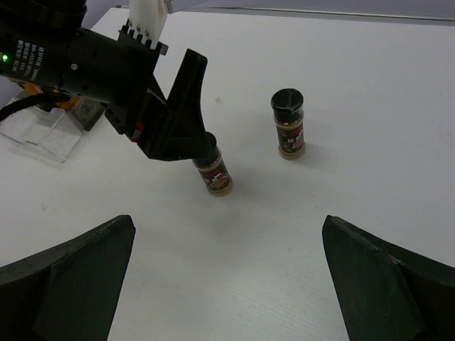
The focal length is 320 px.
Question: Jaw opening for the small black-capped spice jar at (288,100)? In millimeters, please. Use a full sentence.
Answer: The physical width of the small black-capped spice jar at (288,100) comes out to 34 mm.

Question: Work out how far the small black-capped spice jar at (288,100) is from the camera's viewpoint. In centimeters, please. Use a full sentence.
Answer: The depth of the small black-capped spice jar at (288,100) is 39.0 cm.

